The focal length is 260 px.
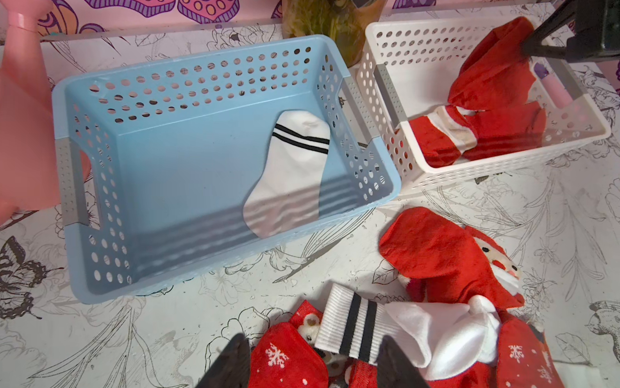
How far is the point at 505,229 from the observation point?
0.365 meters

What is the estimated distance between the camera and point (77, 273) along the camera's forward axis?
0.203 metres

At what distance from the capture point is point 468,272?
28.4cm

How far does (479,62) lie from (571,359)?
0.362 m

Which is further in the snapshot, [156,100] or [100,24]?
[100,24]

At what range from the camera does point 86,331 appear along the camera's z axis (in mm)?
260

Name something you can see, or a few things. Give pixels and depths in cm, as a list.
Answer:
- red snowflake sock (284,376): 24.5 cm
- blue basket (195,58): 29.2 cm
- white black-striped cuff (352,328): 25.8 cm

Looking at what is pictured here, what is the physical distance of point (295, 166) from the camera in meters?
0.347

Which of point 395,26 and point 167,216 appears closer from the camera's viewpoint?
point 167,216

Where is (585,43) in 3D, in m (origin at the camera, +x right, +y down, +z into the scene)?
(0.235, -0.119, 0.222)

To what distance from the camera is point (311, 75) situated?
0.371m

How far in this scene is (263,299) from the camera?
0.292 meters

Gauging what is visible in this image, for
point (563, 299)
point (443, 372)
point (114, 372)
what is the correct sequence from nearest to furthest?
point (443, 372)
point (114, 372)
point (563, 299)

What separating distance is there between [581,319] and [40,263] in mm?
643

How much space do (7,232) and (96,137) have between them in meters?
0.132

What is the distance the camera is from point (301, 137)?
13.93 inches

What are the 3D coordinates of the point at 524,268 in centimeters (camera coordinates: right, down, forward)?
(28.9, 9.5, 34.7)

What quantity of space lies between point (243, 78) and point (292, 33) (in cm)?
13.2
